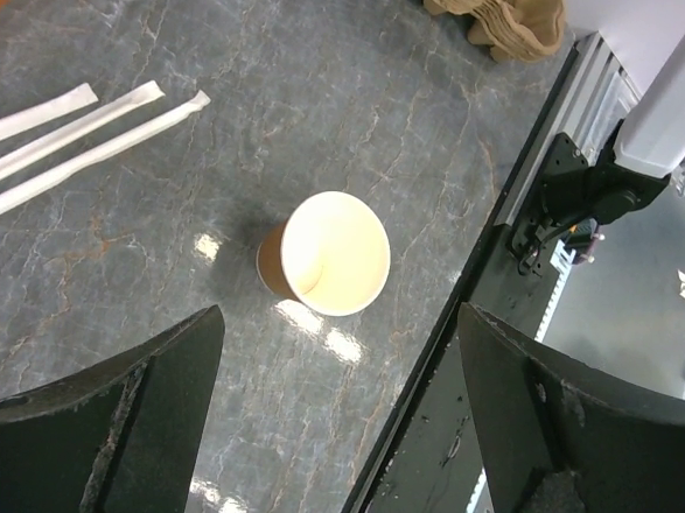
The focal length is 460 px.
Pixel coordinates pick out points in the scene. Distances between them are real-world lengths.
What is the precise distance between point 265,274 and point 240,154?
107mm

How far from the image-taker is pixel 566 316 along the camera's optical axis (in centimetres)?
59.2

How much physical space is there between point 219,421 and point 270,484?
7.2 cm

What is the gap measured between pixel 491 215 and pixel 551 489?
0.49m

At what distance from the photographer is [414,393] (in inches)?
18.44

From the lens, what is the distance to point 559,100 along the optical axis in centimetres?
63.2

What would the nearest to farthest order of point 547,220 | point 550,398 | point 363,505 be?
point 550,398 → point 363,505 → point 547,220

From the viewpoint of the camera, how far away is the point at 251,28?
0.41 metres

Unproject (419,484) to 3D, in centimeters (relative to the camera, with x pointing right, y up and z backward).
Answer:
(7.7, -22.9, -45.4)

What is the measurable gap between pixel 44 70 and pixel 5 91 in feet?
0.10

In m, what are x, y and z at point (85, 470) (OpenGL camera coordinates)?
(-0.040, -0.034, -0.071)

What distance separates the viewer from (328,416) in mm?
414

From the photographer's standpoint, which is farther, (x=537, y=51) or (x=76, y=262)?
(x=537, y=51)

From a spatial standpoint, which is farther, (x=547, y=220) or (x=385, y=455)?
(x=547, y=220)

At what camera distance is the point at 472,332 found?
5.17 inches

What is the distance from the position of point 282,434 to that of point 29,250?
0.24m

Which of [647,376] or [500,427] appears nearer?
[500,427]

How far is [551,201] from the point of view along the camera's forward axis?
1.828 feet

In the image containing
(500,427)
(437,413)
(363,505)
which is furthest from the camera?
(437,413)

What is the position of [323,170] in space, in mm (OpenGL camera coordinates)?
(-18, 81, -433)

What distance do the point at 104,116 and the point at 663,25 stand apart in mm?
741

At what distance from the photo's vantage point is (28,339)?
0.31 meters

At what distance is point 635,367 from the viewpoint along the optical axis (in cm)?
65.8
